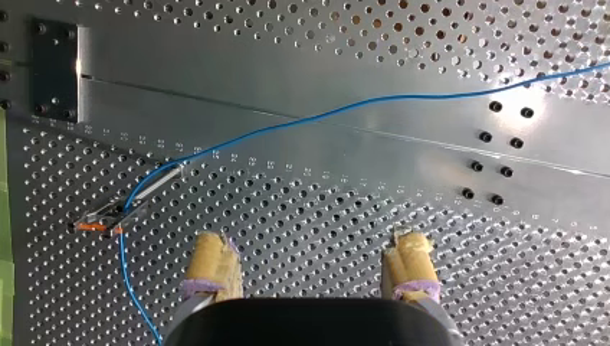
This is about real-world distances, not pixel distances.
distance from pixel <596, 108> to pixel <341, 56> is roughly 0.245 m
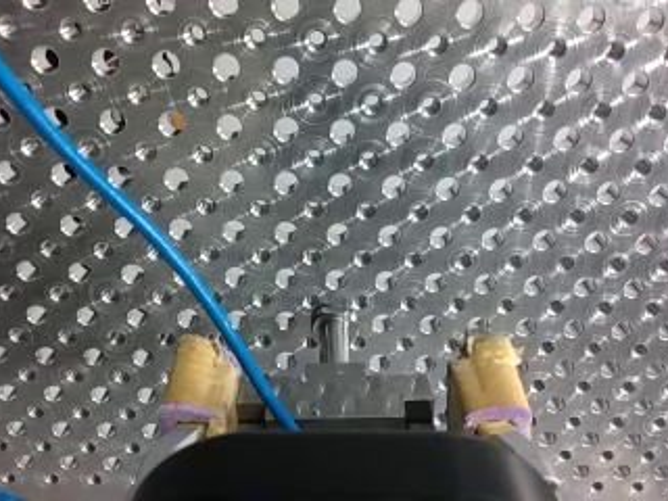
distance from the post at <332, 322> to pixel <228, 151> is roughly 0.077 m
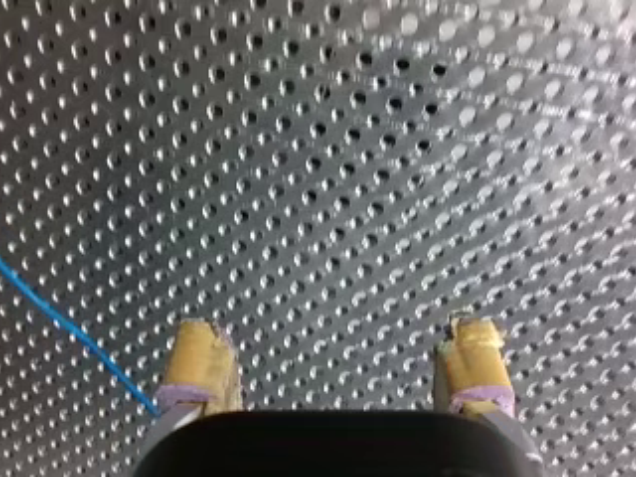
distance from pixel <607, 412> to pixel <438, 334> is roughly 0.119 m
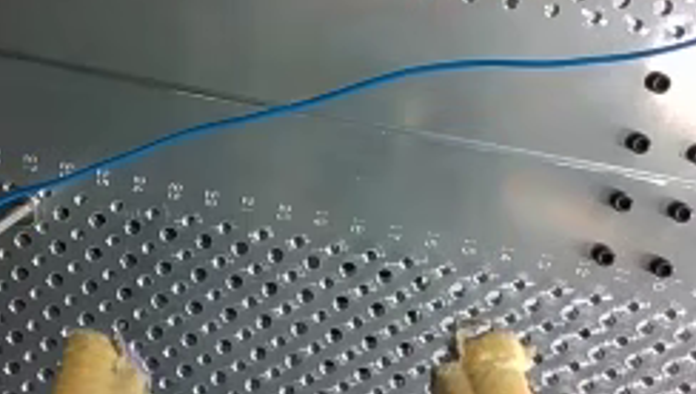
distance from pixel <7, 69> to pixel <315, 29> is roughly 0.161 m
